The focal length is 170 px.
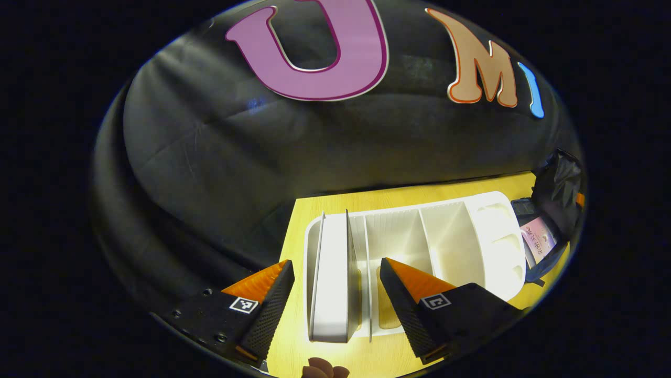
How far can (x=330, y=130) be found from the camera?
340mm

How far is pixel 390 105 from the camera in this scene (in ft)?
0.876

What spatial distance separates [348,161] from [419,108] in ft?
0.727

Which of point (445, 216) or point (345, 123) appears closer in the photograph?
point (445, 216)

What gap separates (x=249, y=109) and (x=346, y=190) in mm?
364

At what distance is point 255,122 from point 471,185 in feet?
2.214

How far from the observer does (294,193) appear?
1.631 ft

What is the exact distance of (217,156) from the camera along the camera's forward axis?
13.85 inches

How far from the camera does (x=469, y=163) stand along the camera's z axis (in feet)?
1.193

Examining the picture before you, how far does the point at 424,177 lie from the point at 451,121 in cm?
21.3

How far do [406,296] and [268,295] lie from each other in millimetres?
84

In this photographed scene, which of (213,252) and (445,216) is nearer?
(445,216)

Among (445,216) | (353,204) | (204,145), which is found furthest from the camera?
(353,204)

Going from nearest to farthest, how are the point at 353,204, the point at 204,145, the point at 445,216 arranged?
1. the point at 445,216
2. the point at 204,145
3. the point at 353,204

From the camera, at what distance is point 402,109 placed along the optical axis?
268mm

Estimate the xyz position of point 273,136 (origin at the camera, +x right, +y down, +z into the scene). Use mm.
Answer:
(-142, -148, 354)

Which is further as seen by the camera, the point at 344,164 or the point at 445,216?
the point at 344,164

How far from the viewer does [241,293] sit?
73 millimetres

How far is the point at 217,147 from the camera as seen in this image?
1.115 ft

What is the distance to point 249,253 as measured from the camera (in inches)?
19.01

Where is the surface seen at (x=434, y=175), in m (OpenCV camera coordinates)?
(0.290, -0.056, 0.423)

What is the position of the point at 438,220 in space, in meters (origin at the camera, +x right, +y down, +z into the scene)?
(0.168, 0.053, 0.232)

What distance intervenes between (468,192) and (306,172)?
51.0 centimetres
